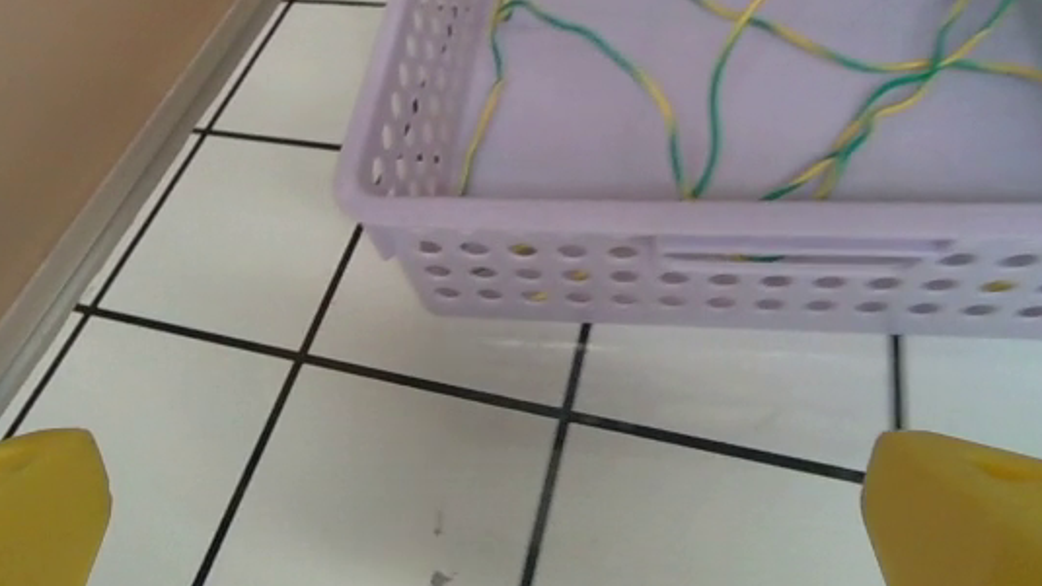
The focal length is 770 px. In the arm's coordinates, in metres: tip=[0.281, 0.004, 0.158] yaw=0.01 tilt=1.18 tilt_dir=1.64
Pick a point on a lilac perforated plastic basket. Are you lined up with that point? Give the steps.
Lilac perforated plastic basket: at (959, 226)
Spot straight below the gripper: below the picture
Gap right in the picture: about 0.105 m
Gap up in the picture: about 0.076 m
Picture right, in the arm's axes = (cos(yaw), sin(yaw)) = (cos(0.01), sin(0.01)) = (1.000, 0.010)
Picture up, in the arm's axes = (-sin(yaw), cos(yaw)) = (-0.010, 1.000)
Move = gap right * picture right + gap up * picture up = 0.105 * (1.000, 0.010) + 0.076 * (-0.010, 1.000) = (0.104, 0.077) m
New position = tip + move = (0.281, 0.004) + (0.104, 0.077) = (0.385, 0.081) m
Distance to move = sqrt(0.104^2 + 0.077^2) = 0.129 m
Lined up (within 0.02 m)? 0.129 >= 0.02, so no
